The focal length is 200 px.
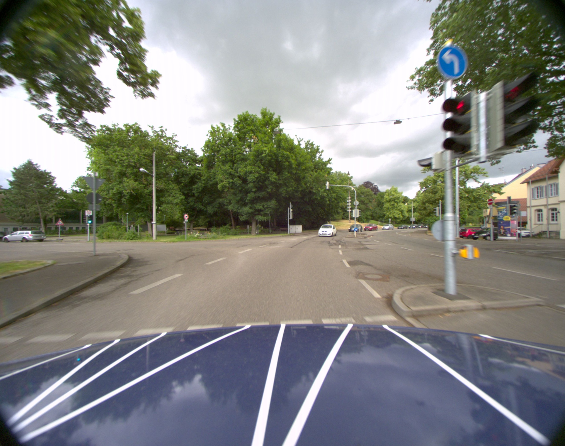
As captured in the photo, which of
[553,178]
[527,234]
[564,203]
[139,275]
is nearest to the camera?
[139,275]

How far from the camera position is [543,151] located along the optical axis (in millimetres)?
13553

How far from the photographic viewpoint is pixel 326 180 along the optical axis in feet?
104

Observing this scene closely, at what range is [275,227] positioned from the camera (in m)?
49.0

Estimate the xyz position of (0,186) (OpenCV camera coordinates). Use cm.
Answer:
(-5152, -695, 3605)

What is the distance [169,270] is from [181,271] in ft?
2.09

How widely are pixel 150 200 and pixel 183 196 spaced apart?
5.17 metres

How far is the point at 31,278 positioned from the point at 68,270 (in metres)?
1.07

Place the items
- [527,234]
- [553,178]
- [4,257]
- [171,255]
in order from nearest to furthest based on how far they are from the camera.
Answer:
[171,255]
[4,257]
[553,178]
[527,234]

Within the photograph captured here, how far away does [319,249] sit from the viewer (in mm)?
14024

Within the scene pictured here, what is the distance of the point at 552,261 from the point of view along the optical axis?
9399 mm

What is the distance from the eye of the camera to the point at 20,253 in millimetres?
13755

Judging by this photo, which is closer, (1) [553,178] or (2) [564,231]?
(2) [564,231]

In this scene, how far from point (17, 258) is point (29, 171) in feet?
120

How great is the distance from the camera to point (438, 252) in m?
3.67

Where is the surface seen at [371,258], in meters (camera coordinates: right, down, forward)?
(4.48, 1.67, 10.08)

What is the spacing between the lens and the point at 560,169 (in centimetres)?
2391

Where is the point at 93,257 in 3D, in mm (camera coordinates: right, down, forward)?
(-10429, 1749, 10881)

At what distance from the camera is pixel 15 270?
6.97 meters

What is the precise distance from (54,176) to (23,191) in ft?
45.5

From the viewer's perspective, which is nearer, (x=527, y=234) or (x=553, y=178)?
(x=553, y=178)

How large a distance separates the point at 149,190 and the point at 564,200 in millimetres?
50979
